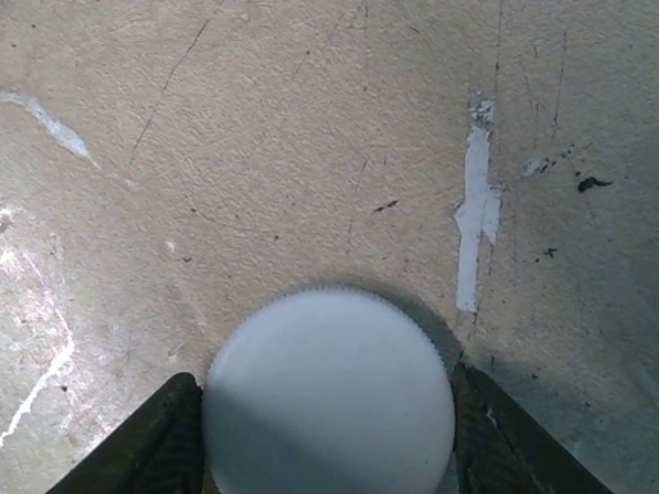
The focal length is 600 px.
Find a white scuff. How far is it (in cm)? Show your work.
Location: (476, 217)
Endpoints: (466, 311), (490, 101)
Apparent span = √((490 − 466)² + (311 − 101)²) = 211 px
Actual span ≈ 3.8 cm
Distance = focal length × actual span ÷ apparent span = 600 × 3.8 ÷ 211 = 10.8 cm
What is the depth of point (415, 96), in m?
0.108
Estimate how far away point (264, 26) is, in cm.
10.9
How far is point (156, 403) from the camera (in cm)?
8.0
